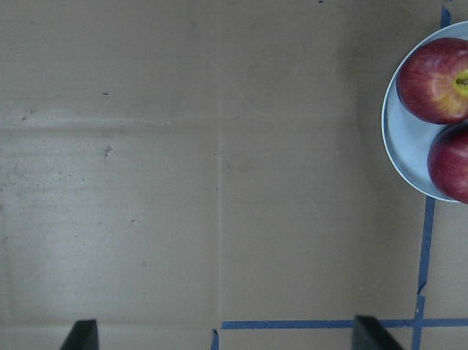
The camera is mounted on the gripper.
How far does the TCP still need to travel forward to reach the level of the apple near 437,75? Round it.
22cm along the approach axis.
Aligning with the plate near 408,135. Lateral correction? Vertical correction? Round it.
That's 21cm right and 7cm up.
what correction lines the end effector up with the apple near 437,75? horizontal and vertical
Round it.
You'd go 20cm right and 13cm up.
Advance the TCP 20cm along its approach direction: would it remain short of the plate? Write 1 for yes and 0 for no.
1
